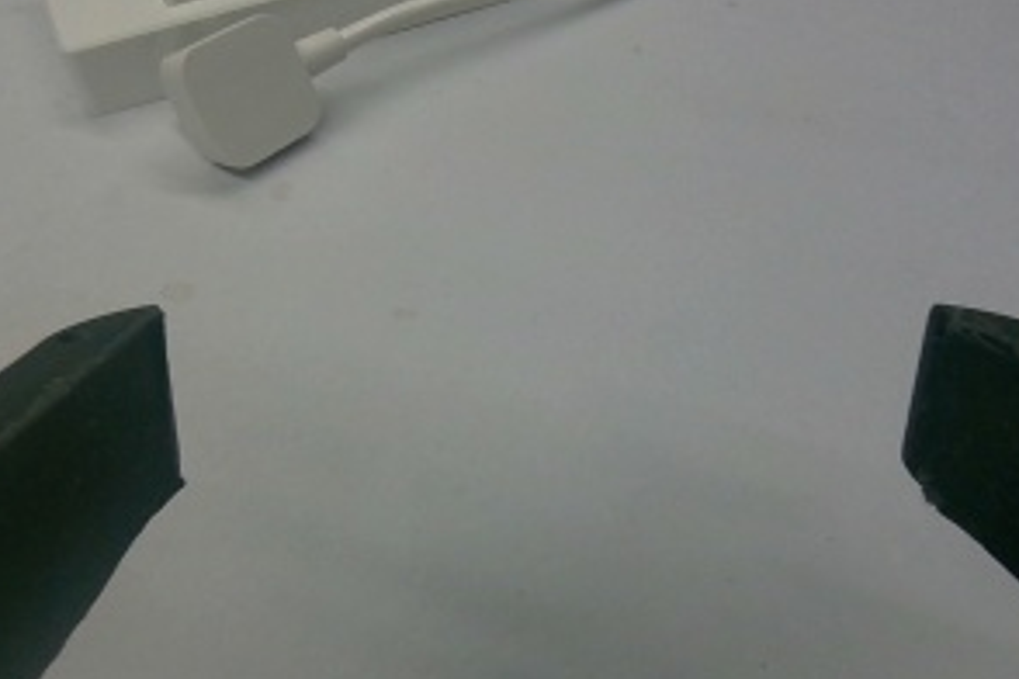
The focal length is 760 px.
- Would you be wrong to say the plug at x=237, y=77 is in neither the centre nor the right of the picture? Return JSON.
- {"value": "no"}
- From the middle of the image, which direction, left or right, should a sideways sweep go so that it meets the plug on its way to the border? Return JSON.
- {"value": "left"}
